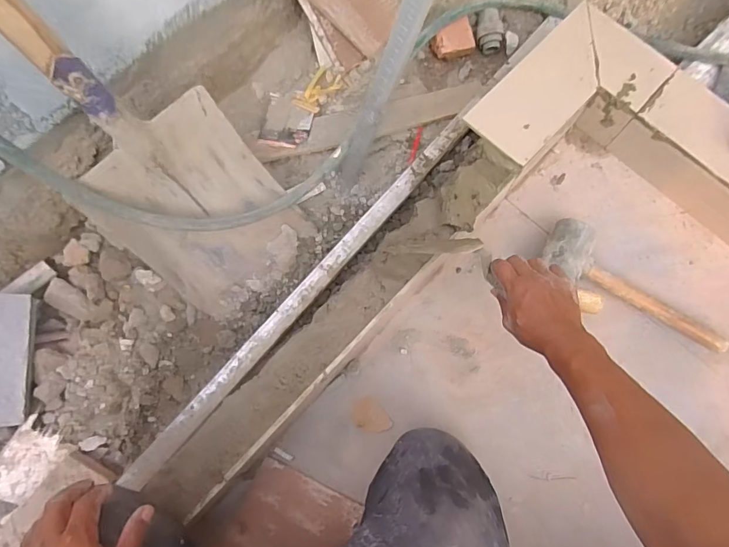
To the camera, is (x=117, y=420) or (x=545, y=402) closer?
(x=545, y=402)

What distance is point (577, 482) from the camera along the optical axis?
24.01 inches

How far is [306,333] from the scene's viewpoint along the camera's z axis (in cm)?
61.1

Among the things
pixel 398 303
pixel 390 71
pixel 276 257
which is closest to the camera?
pixel 390 71

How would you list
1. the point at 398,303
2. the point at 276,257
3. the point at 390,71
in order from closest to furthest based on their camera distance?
the point at 390,71, the point at 398,303, the point at 276,257

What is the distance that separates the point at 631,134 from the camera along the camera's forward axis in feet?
2.27

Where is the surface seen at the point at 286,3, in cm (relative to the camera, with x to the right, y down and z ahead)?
(-13.3, -46.3, 78.7)

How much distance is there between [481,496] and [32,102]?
75.2 cm

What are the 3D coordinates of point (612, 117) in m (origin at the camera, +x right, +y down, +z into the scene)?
(0.398, -0.249, 0.697)

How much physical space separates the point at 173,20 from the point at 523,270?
612 mm

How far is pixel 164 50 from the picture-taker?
69.3 centimetres

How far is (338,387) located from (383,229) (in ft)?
0.92

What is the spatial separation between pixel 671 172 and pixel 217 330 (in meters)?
0.78

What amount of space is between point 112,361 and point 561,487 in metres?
0.72

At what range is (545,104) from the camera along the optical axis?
67.3 cm

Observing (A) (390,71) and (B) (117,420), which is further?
(B) (117,420)

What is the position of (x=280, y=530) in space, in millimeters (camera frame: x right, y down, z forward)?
(-117, 362, 610)

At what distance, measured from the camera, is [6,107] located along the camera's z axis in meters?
0.59

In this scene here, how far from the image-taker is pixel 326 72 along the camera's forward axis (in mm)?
857

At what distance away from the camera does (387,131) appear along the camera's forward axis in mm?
844

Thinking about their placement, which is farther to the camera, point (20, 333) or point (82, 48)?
point (20, 333)

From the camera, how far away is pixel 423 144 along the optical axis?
83.3cm

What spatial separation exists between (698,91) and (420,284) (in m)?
0.50
